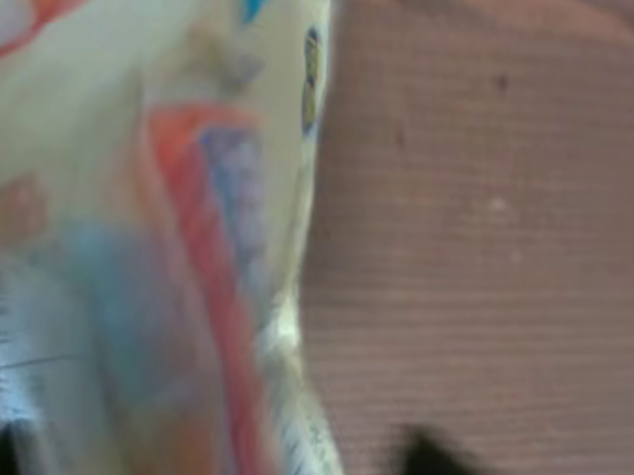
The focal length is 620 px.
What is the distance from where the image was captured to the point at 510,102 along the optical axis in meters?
0.196

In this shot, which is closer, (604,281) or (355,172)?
(355,172)

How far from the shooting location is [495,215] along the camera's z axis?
19.6 cm

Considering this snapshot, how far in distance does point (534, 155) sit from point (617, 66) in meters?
0.044

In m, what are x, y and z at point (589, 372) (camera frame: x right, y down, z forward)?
(0.088, 0.045, 0.219)

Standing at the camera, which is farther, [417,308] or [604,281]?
[604,281]

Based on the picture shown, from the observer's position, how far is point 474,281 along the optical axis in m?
0.194

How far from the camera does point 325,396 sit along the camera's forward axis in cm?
17.3

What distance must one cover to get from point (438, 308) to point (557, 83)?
80mm

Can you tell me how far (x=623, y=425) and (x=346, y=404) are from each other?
11.0 cm

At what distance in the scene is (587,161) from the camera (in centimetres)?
21.2

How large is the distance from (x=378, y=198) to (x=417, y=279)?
2.7 cm

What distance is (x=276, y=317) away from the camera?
163 millimetres

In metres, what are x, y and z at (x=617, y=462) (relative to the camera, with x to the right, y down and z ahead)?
(0.101, 0.078, 0.228)

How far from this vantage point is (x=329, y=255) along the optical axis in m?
0.170

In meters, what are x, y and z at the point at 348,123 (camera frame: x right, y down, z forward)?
(0.008, -0.031, 0.170)

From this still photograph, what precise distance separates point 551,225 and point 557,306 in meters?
0.026

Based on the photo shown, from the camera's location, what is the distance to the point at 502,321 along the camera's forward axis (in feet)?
0.657

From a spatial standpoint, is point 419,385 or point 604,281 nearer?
point 419,385

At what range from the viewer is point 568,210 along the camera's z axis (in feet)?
0.687
